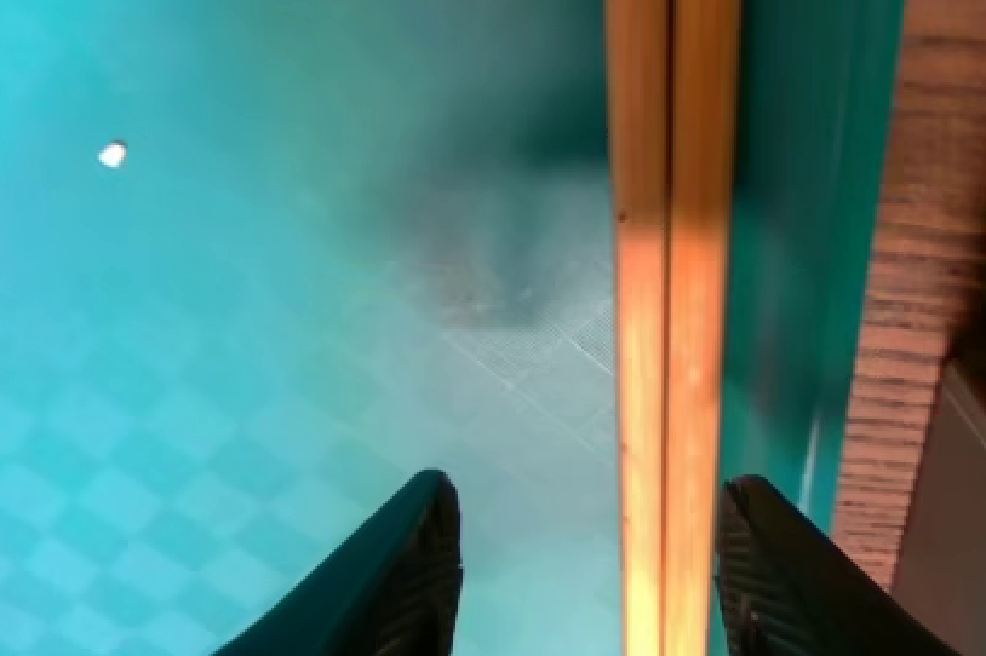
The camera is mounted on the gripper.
| fingertip line-up move for the thin wooden chopstick at <686, 582> | 1.6 centimeters right, 3.4 centimeters down |
| approach-axis distance from the gripper tips to the thin wooden chopstick at <686, 582> | 2.1 centimeters |
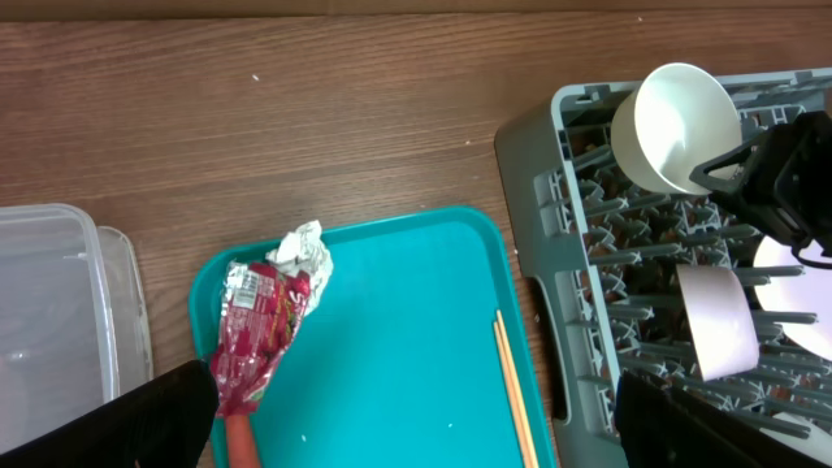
| fingertip line-up move for the teal tray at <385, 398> | 3.1 centimeters left, 24.7 centimeters down |
| approach-axis distance from the gripper tips to the red snack wrapper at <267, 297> | 22.8 centimeters |
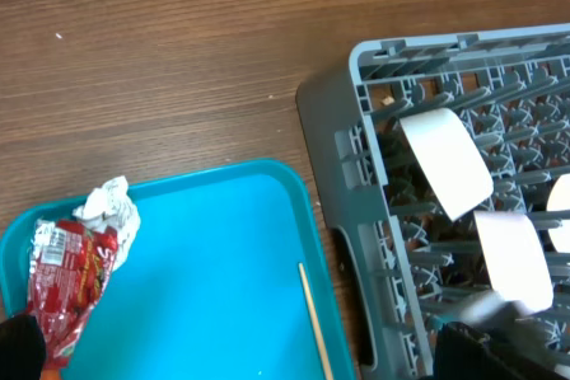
| fingertip line-up move for the teal tray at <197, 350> | 4.2 centimeters left, 24.5 centimeters down |
| approach-axis distance from the gripper tips to the red snack wrapper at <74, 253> | 22.3 centimeters |
